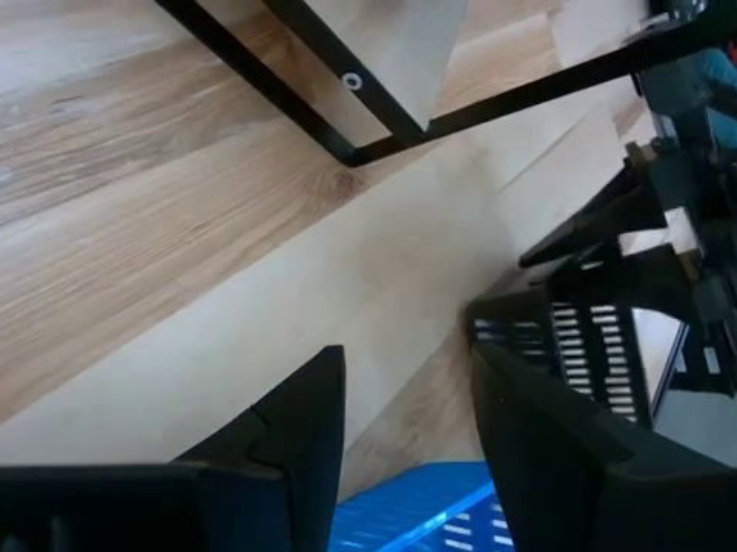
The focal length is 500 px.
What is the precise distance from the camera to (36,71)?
13.9cm

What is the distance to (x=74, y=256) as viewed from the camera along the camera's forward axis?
0.142 meters

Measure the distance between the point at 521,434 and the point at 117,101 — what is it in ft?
0.491

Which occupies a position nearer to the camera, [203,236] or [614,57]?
[614,57]

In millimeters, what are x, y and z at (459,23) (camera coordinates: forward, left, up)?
(213, -39, 108)

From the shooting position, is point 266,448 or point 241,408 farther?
point 241,408

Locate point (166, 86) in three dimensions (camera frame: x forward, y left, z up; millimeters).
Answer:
(165, 68, 63)

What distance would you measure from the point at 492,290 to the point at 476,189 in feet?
0.198

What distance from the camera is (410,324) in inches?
9.53

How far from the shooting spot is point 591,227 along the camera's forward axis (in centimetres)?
24.2

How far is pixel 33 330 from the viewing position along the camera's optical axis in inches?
5.23

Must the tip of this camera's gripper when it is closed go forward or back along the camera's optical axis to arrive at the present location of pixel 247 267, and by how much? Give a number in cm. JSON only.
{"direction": "forward", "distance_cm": 7.2}

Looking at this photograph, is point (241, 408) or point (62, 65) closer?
point (62, 65)

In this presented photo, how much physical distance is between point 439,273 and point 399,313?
0.124 feet

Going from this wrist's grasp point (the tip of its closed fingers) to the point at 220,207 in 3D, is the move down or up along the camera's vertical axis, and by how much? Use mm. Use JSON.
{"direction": "up", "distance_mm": 44}

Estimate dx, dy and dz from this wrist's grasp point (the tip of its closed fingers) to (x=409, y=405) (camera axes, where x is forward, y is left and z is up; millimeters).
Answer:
(127, -11, -42)

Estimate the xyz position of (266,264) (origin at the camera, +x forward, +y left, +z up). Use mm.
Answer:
(187, 38, 4)

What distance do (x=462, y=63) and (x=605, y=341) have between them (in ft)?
0.581

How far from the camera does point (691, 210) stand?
221mm

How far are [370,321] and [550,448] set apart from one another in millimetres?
154

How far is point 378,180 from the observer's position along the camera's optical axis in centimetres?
23.5

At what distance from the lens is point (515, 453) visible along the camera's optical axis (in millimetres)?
82

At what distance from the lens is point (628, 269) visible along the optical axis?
0.251 meters

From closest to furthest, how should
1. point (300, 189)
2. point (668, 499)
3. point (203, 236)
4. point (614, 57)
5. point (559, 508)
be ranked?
point (668, 499), point (559, 508), point (614, 57), point (203, 236), point (300, 189)

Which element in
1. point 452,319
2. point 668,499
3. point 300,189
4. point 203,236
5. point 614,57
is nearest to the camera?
point 668,499

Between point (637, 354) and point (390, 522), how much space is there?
6.78 inches

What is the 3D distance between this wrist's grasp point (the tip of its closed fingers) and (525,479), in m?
0.037
